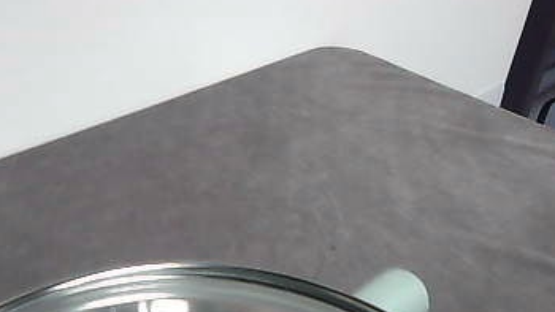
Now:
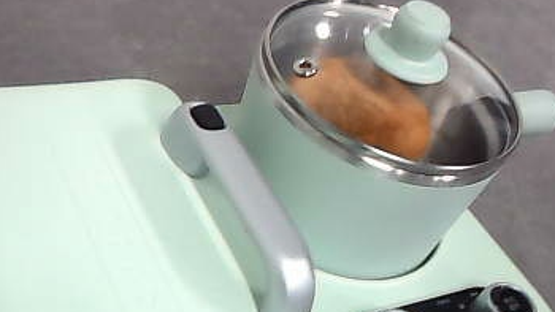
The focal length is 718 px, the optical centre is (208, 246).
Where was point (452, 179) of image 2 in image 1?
out of view
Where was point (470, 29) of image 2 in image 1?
[292, 161]
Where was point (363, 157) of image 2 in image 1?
out of view
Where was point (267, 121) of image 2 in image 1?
out of view
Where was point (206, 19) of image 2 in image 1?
out of view
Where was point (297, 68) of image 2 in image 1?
out of view
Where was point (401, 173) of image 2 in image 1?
out of view
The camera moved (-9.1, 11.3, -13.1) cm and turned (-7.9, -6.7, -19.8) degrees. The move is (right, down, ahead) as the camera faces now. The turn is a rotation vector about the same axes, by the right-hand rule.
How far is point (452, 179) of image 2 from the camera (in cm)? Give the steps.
In image 1: out of view, so can't triangulate
Depth by eye ≈ 38.1 cm
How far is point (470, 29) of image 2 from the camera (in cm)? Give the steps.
In image 1: (292, 161)
Lens distortion: small
With the camera's turn undone = (292, 161) rotated by (7.9, 6.7, 19.8) degrees = (423, 107)
Shift in y = 107 − 29 = 78 px
Pixels from centre = 107 − 246 = -139 px
Depth = (focal length × move down − pixels from centre × move ahead) / shift = (718 × 11.3 − (-139) × (-13.1)) / 78 = (8113.4 − 1820.9) / 78 = 6292.5 / 78 = 80.7 cm
